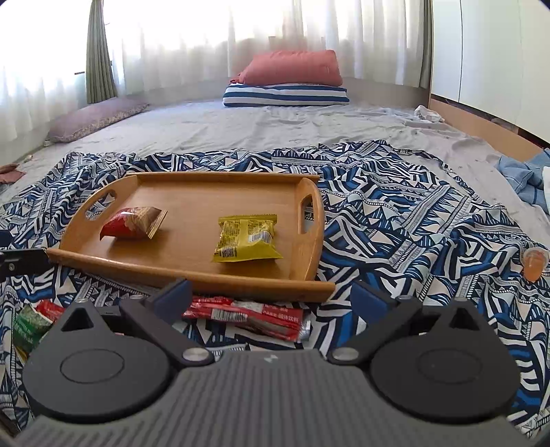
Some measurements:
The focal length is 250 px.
**How much farther from the viewer is the spot at (171, 41) than the spot at (62, 180)? Report lengths in m. Round it. Number only.**
0.80

**From this vantage point, how far off is the spot at (418, 292)? Report lengths in m. Round it. Number only.**
0.23

**The spot at (392, 323) and the spot at (281, 102): how much farther off is the second one? Report lengths in m. Round it. Number only.**
1.10

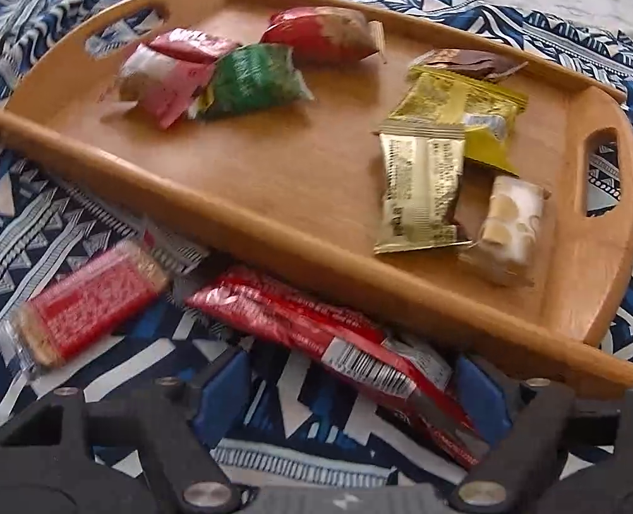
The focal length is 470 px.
**How much farther from the viewer is the spot at (267, 137) than the spot at (69, 160)? Report lengths in m. Round it. Number only.**
0.04

**From this vantage point, how far off is the spot at (16, 320)? Report lengths in m. Round it. Number only.**
0.17

**The spot at (161, 451) and the spot at (625, 221): how much farther off is the second one? Report lengths in m. Round it. Number only.**
0.11

